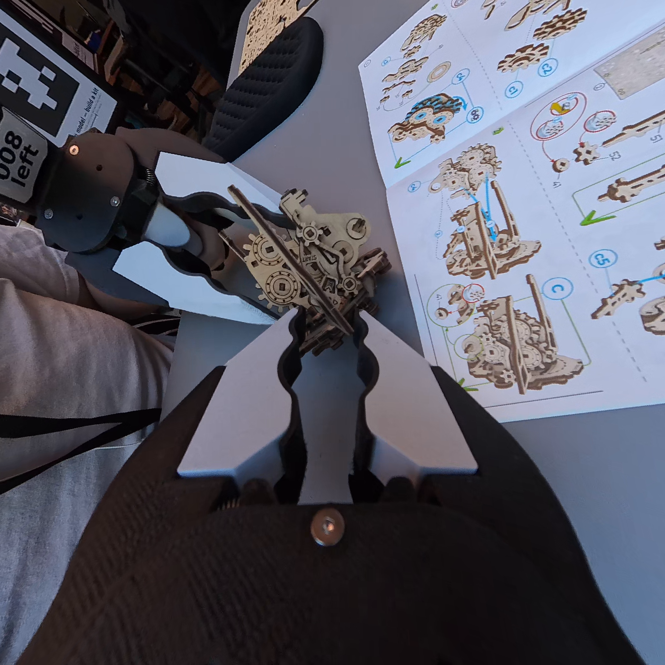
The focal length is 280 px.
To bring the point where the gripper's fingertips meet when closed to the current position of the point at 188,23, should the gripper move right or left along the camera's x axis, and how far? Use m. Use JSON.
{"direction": "left", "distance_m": 0.456}

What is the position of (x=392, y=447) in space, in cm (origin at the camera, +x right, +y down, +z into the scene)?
(1.5, 2.8, 6.8)

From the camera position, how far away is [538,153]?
0.136 meters

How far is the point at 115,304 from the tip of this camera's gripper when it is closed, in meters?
0.337

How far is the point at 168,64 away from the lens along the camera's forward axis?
209.9 centimetres

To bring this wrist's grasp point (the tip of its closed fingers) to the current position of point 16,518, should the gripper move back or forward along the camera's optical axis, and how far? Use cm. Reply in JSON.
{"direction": "forward", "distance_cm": 3.6}

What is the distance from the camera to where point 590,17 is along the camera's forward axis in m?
0.136

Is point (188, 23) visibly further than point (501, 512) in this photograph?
Yes

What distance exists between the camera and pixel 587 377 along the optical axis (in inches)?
4.14

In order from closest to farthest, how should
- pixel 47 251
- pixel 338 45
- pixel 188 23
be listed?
pixel 338 45, pixel 47 251, pixel 188 23

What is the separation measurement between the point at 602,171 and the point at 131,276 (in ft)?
0.777

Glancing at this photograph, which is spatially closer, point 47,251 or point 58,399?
point 58,399

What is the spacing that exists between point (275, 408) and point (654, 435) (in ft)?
0.405

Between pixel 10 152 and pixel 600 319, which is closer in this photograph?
pixel 600 319

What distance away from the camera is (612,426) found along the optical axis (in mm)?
98

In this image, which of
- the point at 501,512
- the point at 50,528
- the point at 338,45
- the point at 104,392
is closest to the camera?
the point at 501,512

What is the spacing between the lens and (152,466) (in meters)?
0.064

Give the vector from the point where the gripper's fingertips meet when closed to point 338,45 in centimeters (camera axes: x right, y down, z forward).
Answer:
(0.8, -27.2, 12.4)

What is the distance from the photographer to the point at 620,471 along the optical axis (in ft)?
0.309

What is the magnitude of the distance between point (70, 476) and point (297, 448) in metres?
0.195

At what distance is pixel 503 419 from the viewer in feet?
0.384

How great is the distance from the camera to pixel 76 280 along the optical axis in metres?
0.329

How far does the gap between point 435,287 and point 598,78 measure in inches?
4.62

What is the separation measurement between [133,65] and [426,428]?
307.8 centimetres

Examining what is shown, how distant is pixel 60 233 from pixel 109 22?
16.334 ft

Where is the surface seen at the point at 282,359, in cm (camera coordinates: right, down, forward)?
(-1.8, 0.9, 9.7)

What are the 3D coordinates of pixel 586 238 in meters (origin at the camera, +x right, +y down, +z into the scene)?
(0.107, -0.040, 0.117)
